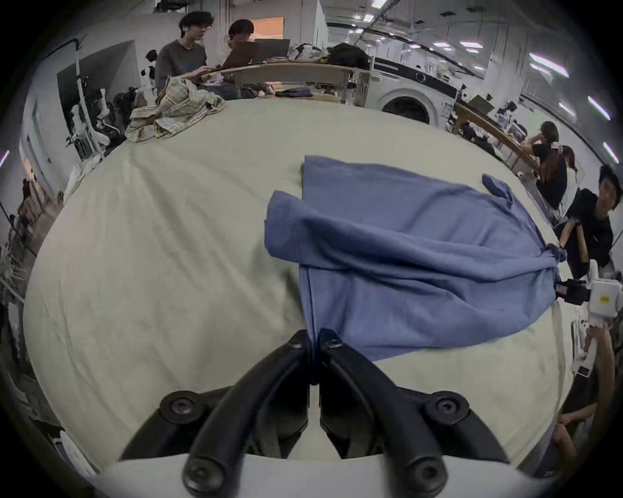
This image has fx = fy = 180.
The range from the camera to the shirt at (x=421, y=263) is 5.9 in.
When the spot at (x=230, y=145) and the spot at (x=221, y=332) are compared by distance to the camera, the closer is the spot at (x=221, y=332).
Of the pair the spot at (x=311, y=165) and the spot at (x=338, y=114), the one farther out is the spot at (x=338, y=114).
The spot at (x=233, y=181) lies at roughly 9.1 in from the camera.
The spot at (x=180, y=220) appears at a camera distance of 7.3 in.
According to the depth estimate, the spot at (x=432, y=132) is 21.4 in from the camera.
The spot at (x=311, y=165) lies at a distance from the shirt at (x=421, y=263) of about 7.7 in.
